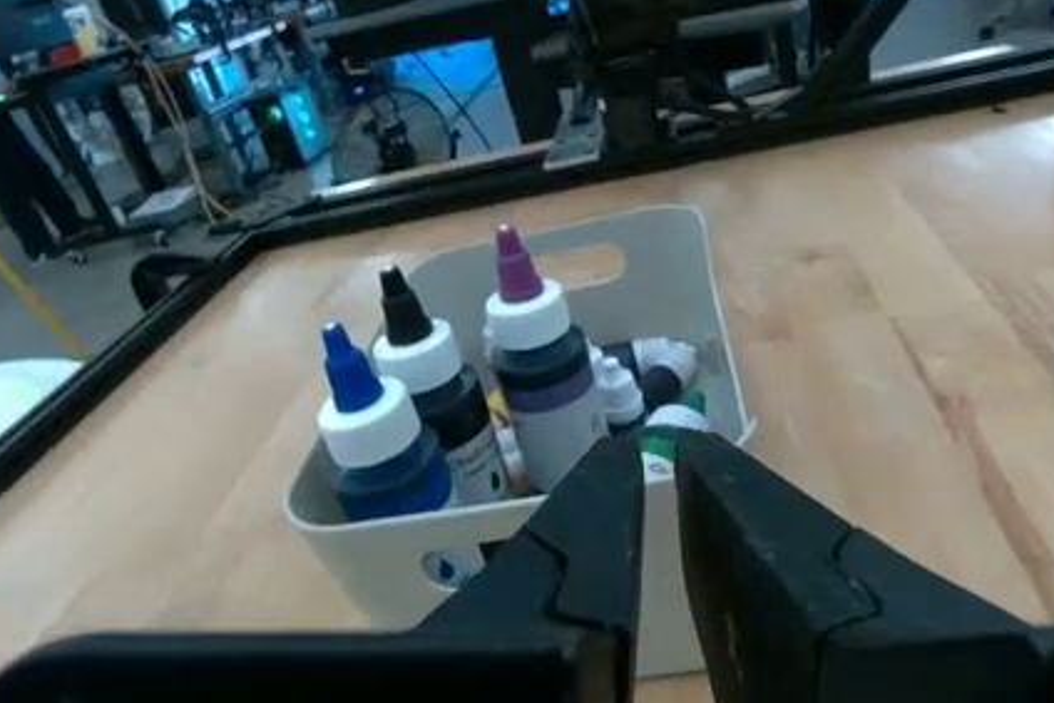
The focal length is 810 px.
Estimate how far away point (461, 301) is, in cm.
38.3
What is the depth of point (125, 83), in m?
3.915
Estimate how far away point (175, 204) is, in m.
4.157
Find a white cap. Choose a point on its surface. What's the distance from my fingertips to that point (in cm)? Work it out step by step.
Where the fingertips would meet: at (650, 453), depth ≈ 11.0 cm
White cap: at (366, 435), depth ≈ 22.5 cm
Ahead = object depth − fingertip depth = 22.5 − 11.0 = 11.5 cm
Right of the fingertips ≈ -6.8 cm
Down from the fingertips ≈ 1.5 cm
Total distance = √(ahead² + right² + down²) = √(11.5² + (-6.8)² + 1.5²) = 13.4 cm
